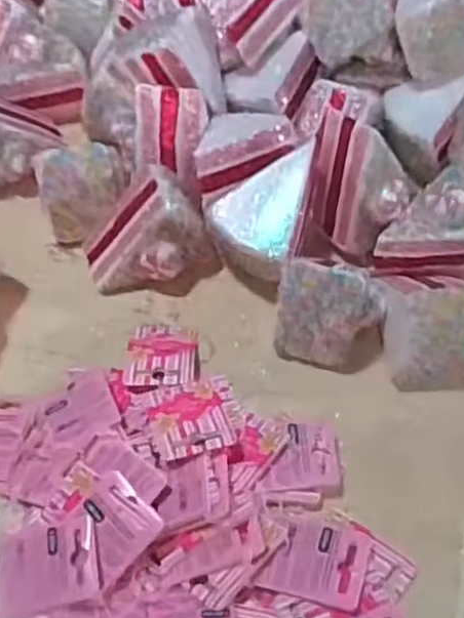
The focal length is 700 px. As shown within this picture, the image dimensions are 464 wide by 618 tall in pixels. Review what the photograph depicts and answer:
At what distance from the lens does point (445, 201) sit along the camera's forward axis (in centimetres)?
48.7

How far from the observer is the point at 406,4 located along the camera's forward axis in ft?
1.778

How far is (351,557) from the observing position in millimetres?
384

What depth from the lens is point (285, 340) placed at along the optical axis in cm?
46.8

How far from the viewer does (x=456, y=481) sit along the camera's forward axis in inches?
16.64

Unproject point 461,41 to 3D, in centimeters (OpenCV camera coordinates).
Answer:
(16.6, -19.0, 54.3)

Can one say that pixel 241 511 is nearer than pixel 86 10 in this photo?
Yes

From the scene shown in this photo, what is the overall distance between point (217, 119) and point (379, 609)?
0.380 meters

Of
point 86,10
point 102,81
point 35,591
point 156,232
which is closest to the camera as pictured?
point 35,591

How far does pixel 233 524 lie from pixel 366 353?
0.164m

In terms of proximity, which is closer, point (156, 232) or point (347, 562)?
point (347, 562)

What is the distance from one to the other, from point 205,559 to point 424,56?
1.294 feet

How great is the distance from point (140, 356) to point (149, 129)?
0.559ft

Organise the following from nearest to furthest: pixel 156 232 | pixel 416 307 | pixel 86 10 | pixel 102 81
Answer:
pixel 416 307
pixel 156 232
pixel 102 81
pixel 86 10

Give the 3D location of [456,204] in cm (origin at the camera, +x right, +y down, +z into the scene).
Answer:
(15.0, -6.8, 48.5)

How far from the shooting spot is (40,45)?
613mm

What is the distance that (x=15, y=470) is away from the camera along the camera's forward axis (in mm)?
423

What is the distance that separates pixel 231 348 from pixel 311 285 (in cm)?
8.0

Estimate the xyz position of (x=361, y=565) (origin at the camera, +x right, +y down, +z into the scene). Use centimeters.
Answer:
(7.3, 14.4, 37.9)

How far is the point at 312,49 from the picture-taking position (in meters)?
0.586

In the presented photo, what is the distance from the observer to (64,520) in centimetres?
38.6

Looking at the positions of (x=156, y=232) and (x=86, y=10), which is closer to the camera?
(x=156, y=232)

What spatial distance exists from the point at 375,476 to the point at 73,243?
0.282 meters
